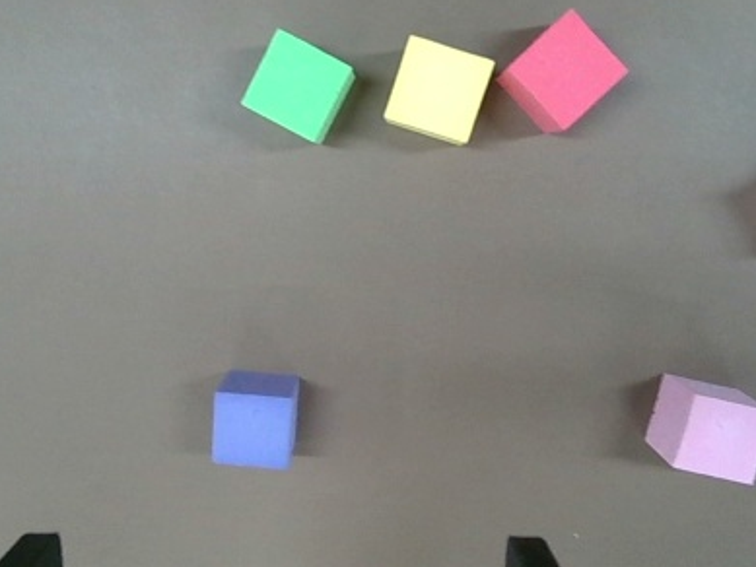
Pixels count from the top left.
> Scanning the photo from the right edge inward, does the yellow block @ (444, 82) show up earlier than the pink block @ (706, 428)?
No
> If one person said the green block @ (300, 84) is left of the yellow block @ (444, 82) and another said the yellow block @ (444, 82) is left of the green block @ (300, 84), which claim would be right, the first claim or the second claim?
The first claim
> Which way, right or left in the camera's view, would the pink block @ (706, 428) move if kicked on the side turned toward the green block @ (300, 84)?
Right
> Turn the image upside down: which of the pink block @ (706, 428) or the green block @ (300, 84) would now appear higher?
The pink block
